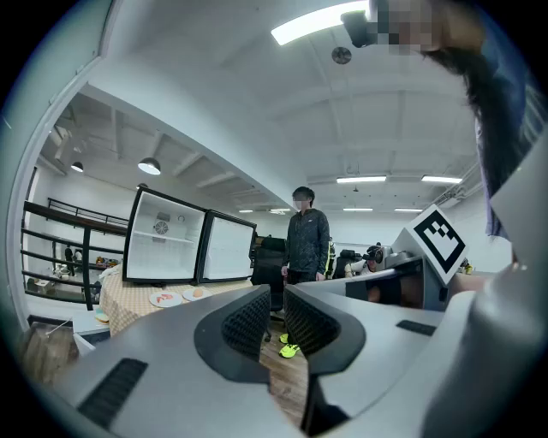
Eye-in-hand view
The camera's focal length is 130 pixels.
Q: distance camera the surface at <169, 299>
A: approximately 44.5 cm
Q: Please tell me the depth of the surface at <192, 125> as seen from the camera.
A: approximately 128.8 cm
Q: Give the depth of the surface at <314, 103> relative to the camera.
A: approximately 202.1 cm
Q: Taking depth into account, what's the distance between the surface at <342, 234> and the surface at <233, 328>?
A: approximately 643.2 cm
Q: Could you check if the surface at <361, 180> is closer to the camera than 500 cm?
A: yes
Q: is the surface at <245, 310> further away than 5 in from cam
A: no
